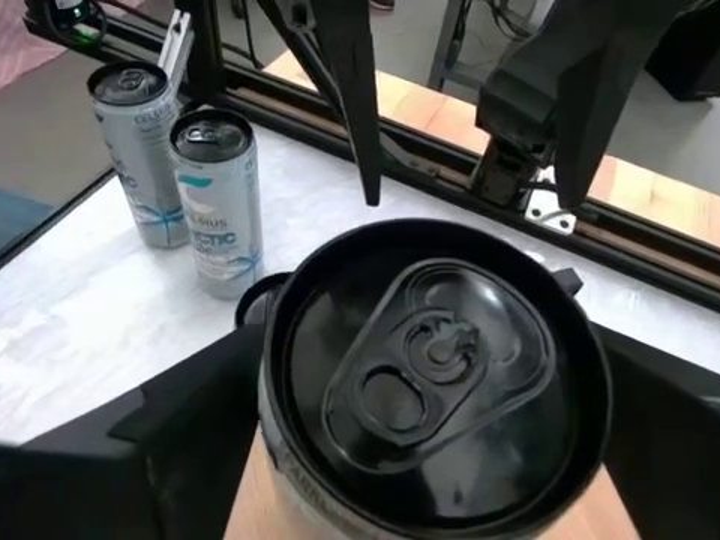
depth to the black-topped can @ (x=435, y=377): 0.085 m
